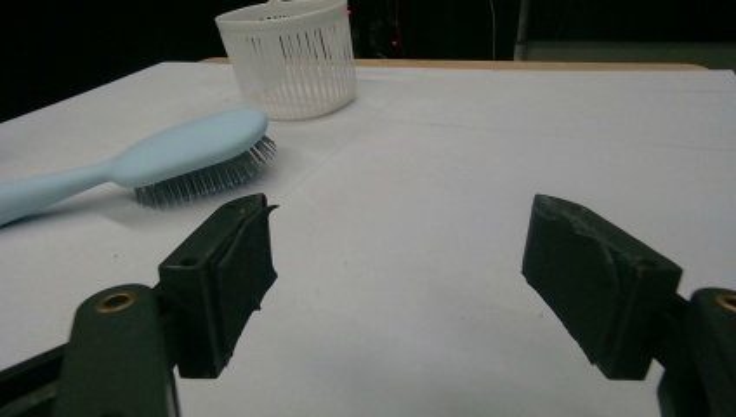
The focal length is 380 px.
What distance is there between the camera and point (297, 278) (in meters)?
0.20

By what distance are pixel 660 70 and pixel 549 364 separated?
0.39 metres

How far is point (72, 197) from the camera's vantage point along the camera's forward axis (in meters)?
0.31

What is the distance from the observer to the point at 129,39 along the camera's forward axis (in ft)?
3.80

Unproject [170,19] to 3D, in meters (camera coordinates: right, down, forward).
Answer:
(-0.663, -0.636, 1.265)

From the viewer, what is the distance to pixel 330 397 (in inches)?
5.75

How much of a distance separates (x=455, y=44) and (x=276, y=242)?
1.67 m

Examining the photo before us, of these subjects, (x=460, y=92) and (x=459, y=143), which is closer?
(x=459, y=143)

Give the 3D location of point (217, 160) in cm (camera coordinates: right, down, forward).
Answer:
(-10.0, -3.2, 25.3)

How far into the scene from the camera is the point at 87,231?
26.0 centimetres

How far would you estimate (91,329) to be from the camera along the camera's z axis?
5.8 cm

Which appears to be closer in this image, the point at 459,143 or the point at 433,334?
the point at 433,334

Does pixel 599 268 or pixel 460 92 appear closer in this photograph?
pixel 599 268

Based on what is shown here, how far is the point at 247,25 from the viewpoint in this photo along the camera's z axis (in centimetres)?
32.2

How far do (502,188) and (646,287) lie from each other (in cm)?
18.1

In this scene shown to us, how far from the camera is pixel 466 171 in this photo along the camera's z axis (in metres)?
0.26

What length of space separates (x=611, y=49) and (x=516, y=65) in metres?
1.27

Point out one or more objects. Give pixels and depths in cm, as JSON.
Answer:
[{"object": "basket", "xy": [290, 56], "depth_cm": 33.0}, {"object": "hairbrush", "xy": [165, 160], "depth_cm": 24.9}]
